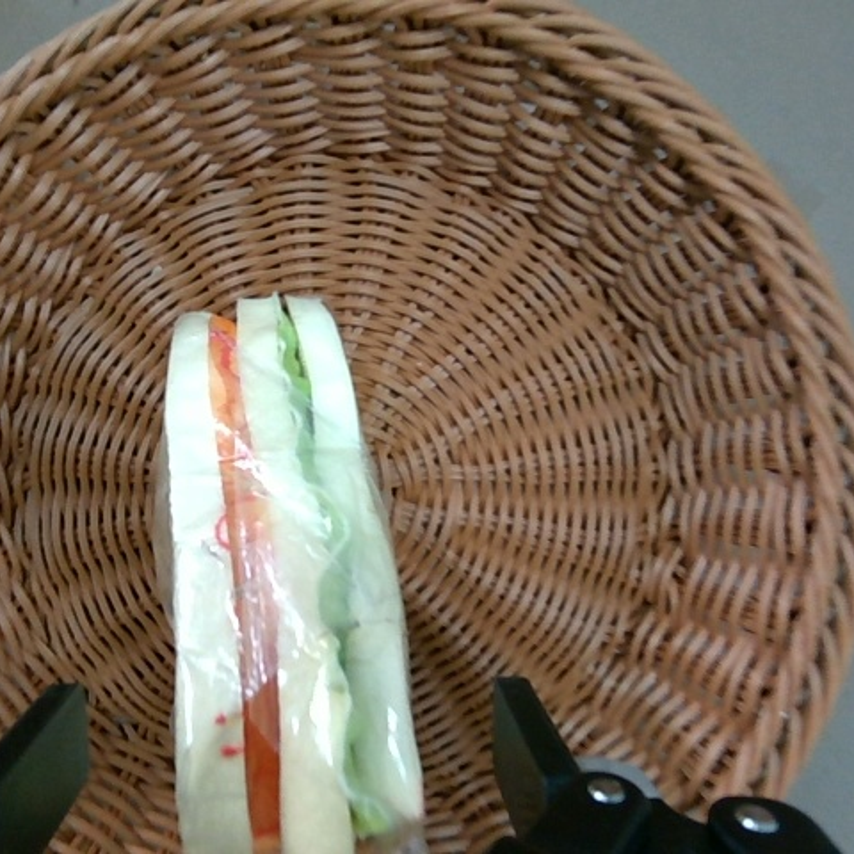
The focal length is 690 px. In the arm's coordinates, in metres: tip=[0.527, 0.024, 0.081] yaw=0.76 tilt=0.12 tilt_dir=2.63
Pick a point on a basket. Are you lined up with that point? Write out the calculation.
Basket: pixel (618, 356)
Where the gripper would land: (285, 658)
Offset right in the image ≈ 0.104 m
Offset up in the image ≈ 0.074 m
Image right, in the arm's axes = (cos(yaw), sin(yaw)) = (cos(0.76), sin(0.76)) = (0.725, 0.689)
Image up, in the arm's axes = (-sin(yaw), cos(yaw)) = (-0.689, 0.725)
Move = offset right × image right + offset up × image up = 0.104 × (0.725, 0.689) + 0.074 × (-0.689, 0.725) = (0.024, 0.125) m
New position = tip + move = (0.527, 0.024) + (0.024, 0.125) = (0.551, 0.149) m
Length of the move = √(0.024² + 0.125²) = 0.127 m
Lined up (within 0.02 m)? 0.127 ≥ 0.02, so no
